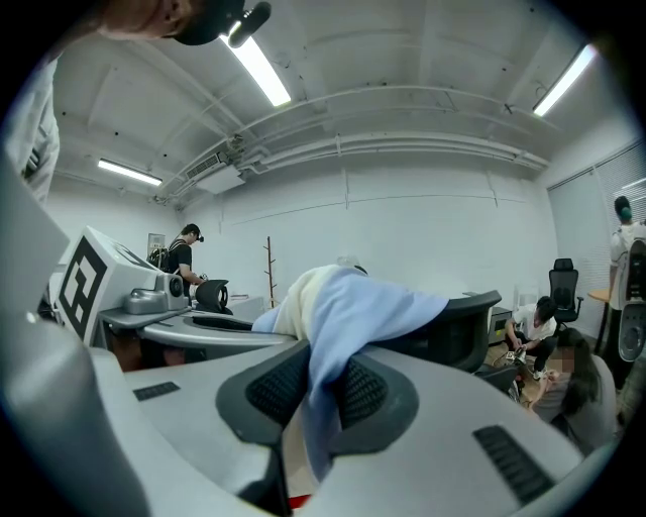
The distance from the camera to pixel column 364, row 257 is 201 cm.
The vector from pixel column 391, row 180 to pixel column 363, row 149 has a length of 59 cm.
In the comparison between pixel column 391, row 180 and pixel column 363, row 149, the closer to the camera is pixel column 363, row 149.
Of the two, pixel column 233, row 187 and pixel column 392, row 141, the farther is pixel column 233, row 187.
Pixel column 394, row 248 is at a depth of 191 cm.
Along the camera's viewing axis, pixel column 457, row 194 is 164 cm out.
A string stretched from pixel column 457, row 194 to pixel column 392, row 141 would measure 121 cm.
